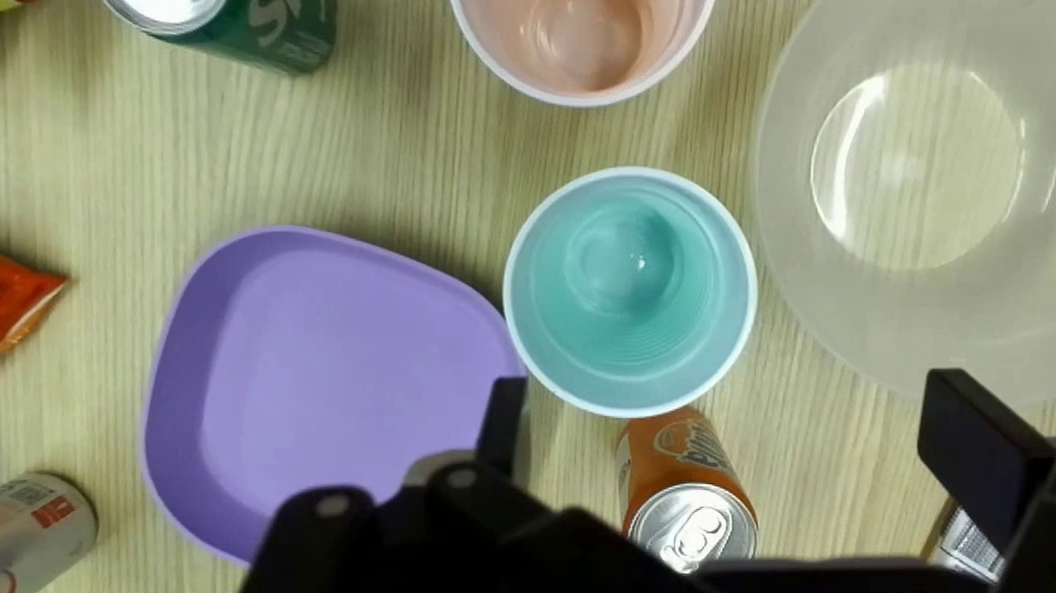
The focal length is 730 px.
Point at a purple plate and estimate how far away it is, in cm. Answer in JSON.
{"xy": [336, 351], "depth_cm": 39.4}
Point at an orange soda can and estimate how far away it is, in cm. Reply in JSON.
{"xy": [686, 506], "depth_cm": 27.9}
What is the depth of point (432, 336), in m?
0.392
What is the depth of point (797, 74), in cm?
35.2
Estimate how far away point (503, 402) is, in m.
0.142
